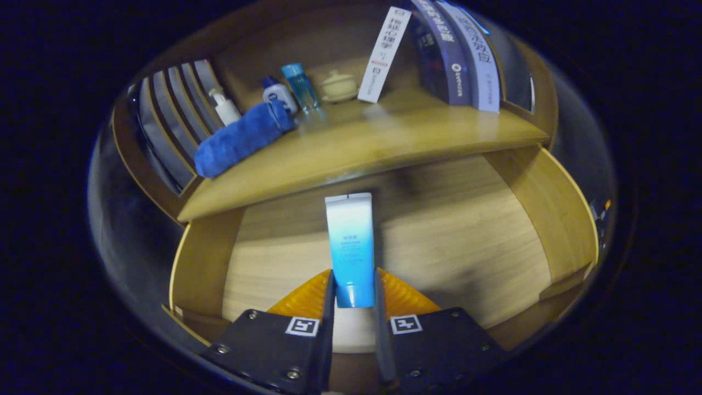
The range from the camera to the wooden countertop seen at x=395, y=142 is 15.3 cm.
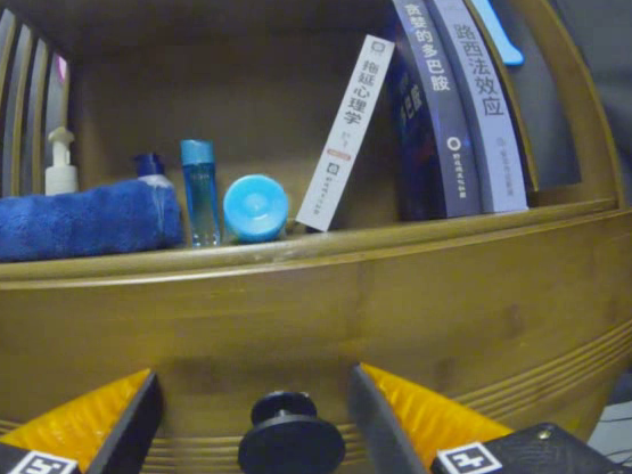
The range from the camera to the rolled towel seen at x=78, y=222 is 24.4 cm.
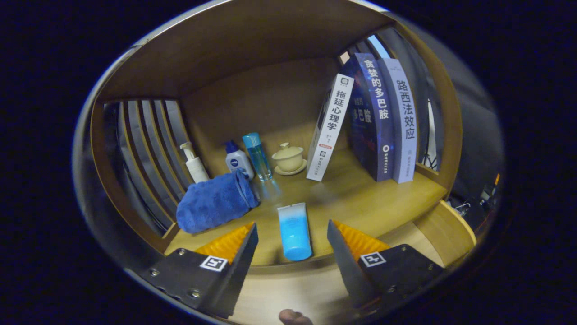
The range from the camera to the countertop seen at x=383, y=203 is 19.7 cm.
